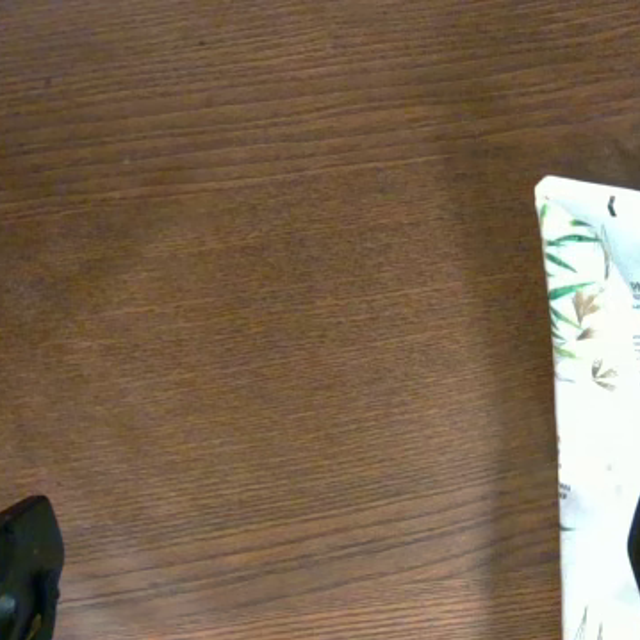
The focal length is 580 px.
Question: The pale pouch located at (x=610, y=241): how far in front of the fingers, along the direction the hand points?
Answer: 11.9 centimetres

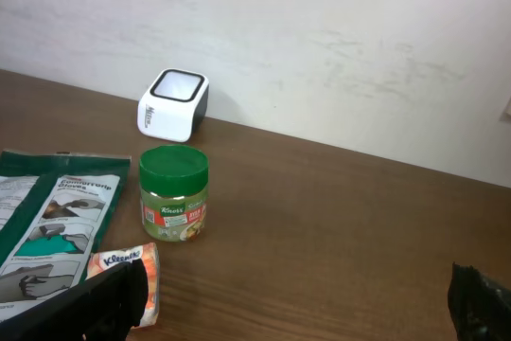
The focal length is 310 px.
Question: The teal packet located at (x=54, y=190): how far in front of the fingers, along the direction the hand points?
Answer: 22.1 centimetres

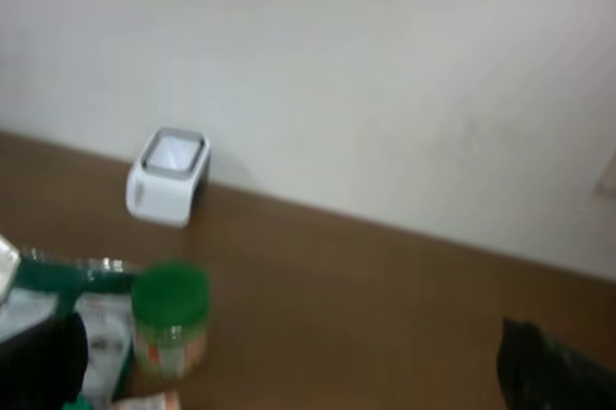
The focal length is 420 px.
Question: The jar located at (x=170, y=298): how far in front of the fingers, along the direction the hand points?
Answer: 21.3 centimetres

